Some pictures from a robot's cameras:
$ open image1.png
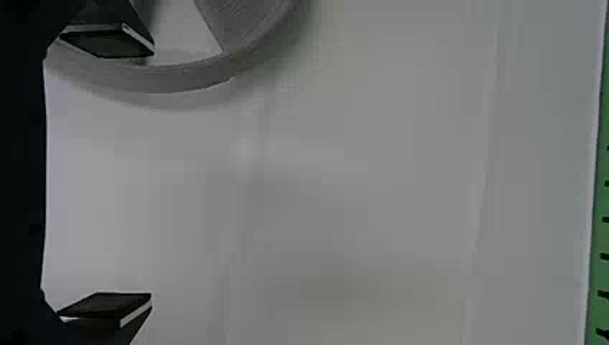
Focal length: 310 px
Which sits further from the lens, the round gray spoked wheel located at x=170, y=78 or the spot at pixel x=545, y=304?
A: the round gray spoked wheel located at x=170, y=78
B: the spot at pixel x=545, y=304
B
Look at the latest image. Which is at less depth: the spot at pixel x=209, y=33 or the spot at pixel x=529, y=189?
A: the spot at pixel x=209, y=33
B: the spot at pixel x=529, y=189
A
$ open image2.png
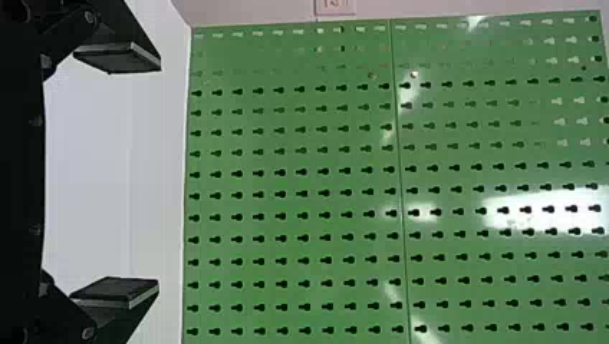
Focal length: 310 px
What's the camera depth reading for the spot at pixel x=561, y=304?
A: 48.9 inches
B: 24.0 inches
B
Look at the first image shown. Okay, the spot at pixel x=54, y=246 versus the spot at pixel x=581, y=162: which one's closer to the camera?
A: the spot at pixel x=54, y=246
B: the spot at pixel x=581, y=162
A
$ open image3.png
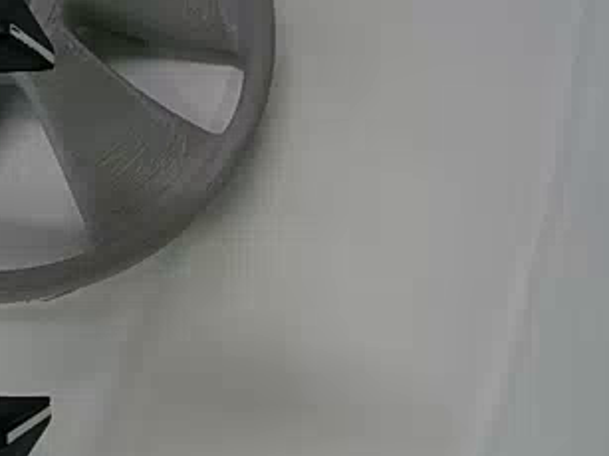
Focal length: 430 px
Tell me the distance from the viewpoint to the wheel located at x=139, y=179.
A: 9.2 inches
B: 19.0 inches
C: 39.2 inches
A
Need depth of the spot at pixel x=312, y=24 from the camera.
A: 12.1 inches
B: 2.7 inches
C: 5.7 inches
A
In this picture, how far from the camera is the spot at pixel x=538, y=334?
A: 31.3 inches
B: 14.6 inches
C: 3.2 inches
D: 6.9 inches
B
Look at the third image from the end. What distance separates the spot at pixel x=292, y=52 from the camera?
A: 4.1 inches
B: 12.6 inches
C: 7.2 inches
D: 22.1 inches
B
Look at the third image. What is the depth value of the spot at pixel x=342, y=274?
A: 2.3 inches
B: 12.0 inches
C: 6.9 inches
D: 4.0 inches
B
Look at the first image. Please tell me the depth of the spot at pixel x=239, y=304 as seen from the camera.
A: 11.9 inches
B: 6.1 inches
A
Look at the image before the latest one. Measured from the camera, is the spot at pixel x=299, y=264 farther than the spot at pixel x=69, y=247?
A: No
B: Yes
B
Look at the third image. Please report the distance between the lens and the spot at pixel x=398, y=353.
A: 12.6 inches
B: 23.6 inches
A
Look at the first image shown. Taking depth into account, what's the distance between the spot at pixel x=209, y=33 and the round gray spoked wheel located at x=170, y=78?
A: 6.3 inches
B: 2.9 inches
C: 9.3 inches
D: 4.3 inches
B
